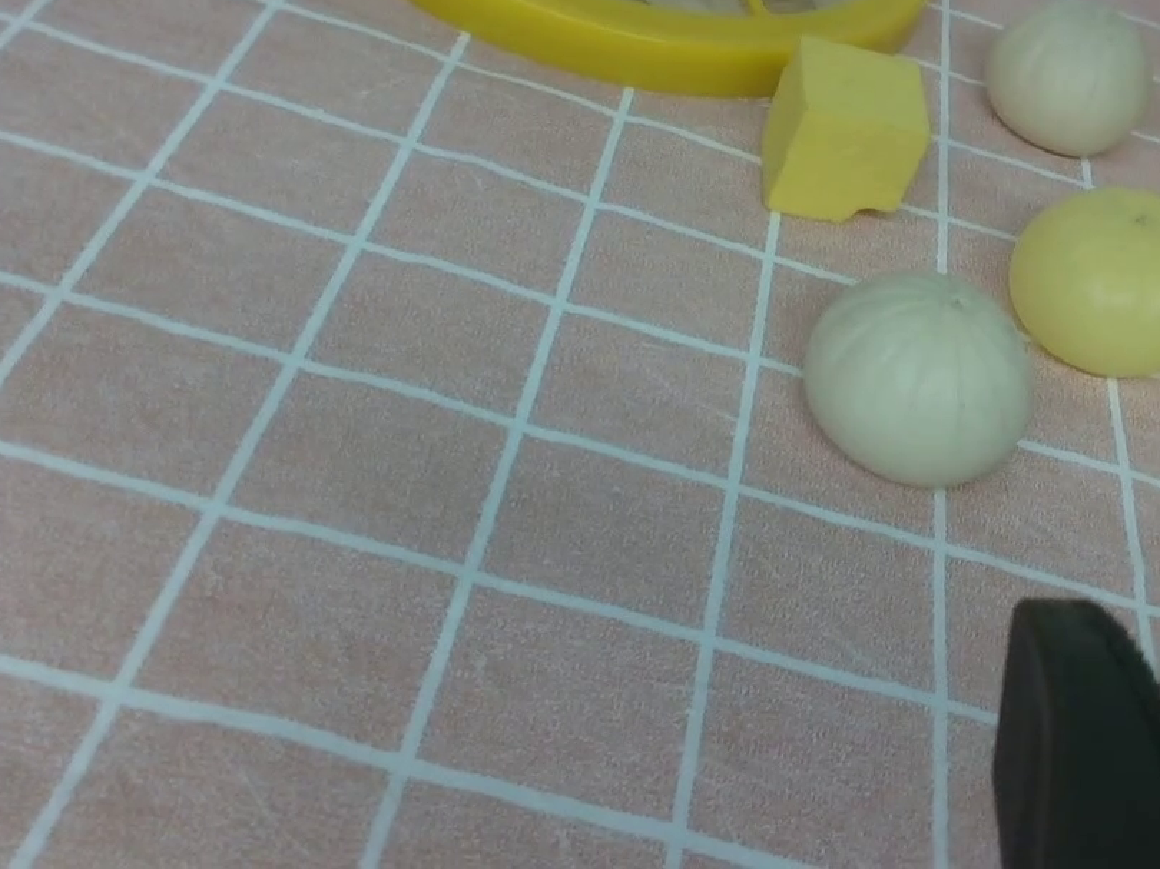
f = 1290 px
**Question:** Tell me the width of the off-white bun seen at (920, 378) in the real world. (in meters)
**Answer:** 0.050

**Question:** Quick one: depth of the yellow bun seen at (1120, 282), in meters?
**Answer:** 0.321

